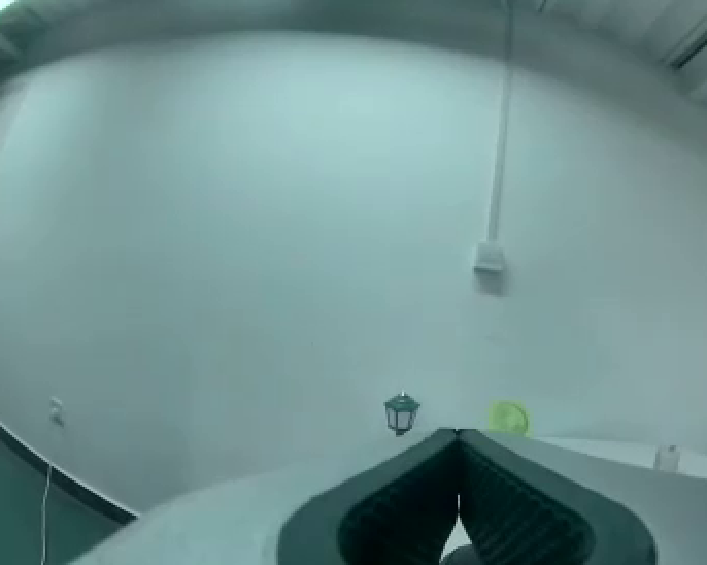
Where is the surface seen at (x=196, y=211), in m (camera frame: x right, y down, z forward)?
(-0.601, -0.260, 1.189)

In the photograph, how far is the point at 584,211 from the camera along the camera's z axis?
91.0 centimetres

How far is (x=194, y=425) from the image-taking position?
1.11 metres

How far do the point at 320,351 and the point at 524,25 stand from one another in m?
1.65

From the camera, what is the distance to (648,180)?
0.86 metres

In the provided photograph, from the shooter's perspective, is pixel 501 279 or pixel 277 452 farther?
pixel 277 452

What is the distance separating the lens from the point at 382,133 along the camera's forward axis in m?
1.09

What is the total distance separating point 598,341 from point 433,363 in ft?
2.00

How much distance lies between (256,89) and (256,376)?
1106 mm

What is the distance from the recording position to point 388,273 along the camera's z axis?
3.364 feet

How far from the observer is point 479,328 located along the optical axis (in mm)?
949

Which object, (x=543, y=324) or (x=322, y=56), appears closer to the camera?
(x=543, y=324)

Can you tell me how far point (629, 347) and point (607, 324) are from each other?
0.460 feet

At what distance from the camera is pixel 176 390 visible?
3.724 ft

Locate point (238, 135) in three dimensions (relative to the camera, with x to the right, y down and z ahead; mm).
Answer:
(-476, -565, 1199)

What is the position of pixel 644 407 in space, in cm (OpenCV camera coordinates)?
(105.9, 50.4, 79.0)

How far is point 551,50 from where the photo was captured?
39.32 inches

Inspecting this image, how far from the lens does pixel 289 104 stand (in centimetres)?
117.4

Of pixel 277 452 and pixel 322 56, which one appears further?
pixel 322 56

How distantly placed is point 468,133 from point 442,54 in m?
0.41

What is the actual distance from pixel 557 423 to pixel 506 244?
2.198 feet
